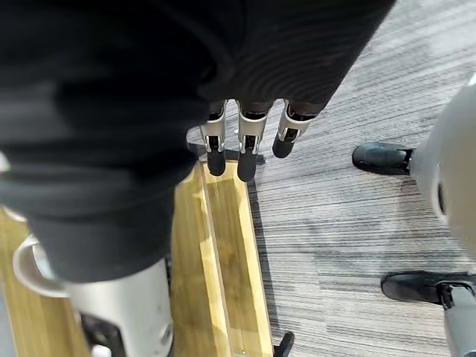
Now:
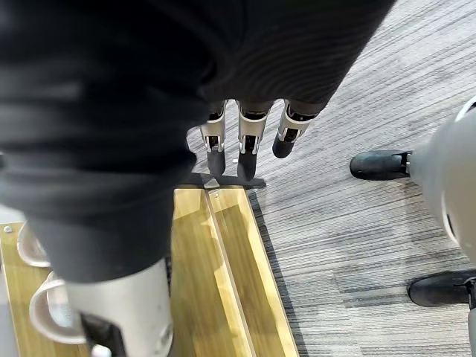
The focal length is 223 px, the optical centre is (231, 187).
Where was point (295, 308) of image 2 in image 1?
[273, 282]
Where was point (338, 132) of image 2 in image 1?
[347, 117]
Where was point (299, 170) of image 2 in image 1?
[300, 152]
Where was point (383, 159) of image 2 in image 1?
[386, 153]
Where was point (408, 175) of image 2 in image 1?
[408, 172]
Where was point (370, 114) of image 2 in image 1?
[385, 102]
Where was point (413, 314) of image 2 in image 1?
[381, 304]
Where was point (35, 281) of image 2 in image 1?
[21, 231]
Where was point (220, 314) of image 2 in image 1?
[200, 282]
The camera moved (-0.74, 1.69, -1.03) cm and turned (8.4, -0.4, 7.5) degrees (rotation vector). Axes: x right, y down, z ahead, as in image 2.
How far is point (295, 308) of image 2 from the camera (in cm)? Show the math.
Match in image 1: (273, 282)
Lens distortion: small
Without the rotation = (273, 282) rotated by (-8.4, 0.4, -7.5) degrees = (293, 316)
Parallax in y = 316 - 308 = 8 px, too small to triangulate
Depth ≈ 61.8 cm
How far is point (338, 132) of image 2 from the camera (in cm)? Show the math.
Match in image 1: (347, 117)
Lens distortion: small
Without the rotation = (347, 117) rotated by (-8.4, 0.4, -7.5) degrees = (337, 137)
Parallax in y = 137 - 132 = 5 px, too small to triangulate
Depth ≈ 55.8 cm
